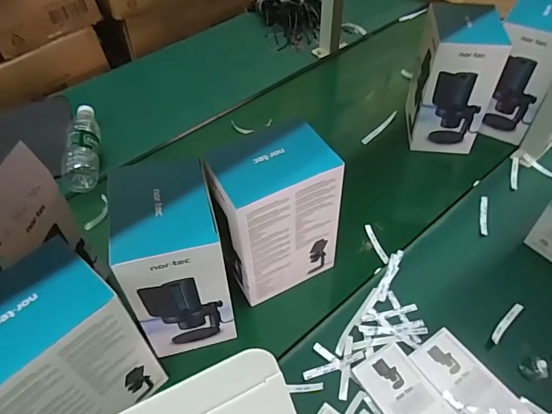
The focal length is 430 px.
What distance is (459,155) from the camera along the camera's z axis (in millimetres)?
897

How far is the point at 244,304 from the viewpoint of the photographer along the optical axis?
0.663m

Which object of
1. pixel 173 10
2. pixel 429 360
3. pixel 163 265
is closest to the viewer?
pixel 163 265

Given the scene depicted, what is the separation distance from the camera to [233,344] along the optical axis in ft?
2.149

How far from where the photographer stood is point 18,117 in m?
1.005

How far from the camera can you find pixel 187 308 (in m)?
0.539

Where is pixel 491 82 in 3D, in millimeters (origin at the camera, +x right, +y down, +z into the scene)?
(373, -215, 751)

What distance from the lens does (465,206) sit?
30.65 inches

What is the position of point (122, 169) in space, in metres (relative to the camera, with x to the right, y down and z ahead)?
(-0.344, -0.083, 0.972)

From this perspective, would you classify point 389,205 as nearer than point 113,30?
Yes

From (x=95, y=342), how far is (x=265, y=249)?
0.233m

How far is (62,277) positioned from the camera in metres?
0.436

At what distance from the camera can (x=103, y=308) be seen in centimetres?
42.2

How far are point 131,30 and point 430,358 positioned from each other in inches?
42.00

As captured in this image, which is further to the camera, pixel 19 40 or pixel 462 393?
pixel 19 40

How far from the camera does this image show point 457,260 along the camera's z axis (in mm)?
703

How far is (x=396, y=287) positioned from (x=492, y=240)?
0.643ft

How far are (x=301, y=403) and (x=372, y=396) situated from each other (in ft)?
0.307

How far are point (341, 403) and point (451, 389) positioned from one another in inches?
5.72

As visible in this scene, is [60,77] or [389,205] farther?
[60,77]

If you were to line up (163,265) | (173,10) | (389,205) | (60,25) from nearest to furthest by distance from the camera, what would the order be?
(163,265), (389,205), (60,25), (173,10)

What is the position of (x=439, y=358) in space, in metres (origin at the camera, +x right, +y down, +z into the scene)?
(0.225, 0.208, 0.597)

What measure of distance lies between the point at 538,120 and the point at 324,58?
20.52 inches
